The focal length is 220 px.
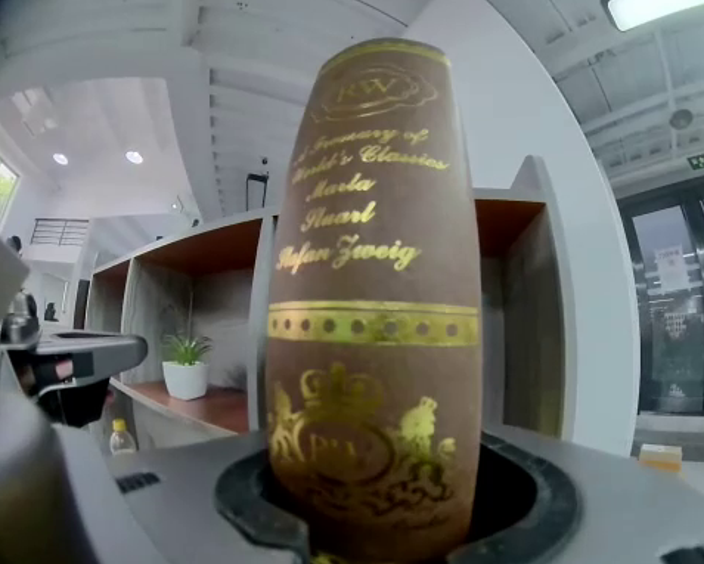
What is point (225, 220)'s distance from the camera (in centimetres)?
24.1

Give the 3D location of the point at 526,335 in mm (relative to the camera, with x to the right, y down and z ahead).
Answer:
(168, 50, 170)

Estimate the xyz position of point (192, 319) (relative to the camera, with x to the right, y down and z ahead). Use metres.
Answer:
(-0.321, 0.065, 0.411)

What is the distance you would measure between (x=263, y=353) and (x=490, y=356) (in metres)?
0.257

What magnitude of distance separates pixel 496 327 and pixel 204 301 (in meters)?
0.499

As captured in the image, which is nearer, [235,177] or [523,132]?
[523,132]

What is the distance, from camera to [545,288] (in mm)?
141

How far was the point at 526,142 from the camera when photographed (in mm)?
320

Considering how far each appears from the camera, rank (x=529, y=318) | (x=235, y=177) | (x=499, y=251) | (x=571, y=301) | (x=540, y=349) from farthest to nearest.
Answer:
(x=235, y=177)
(x=499, y=251)
(x=529, y=318)
(x=540, y=349)
(x=571, y=301)

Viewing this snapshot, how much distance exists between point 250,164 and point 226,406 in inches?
103.14

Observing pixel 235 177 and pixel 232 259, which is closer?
pixel 232 259

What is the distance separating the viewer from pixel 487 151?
362mm

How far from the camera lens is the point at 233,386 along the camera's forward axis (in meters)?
0.345

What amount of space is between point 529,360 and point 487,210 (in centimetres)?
14.8

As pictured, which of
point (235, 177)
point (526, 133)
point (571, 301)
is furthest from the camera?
point (235, 177)

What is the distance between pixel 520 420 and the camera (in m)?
0.159

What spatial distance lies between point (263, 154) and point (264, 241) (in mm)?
2422

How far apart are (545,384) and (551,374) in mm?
13

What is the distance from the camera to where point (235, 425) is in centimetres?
19.4

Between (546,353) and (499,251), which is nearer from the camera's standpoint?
(546,353)

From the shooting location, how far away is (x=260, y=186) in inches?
82.79

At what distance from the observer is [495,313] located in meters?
0.243

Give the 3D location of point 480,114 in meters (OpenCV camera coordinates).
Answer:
(0.258, -0.381, 0.385)
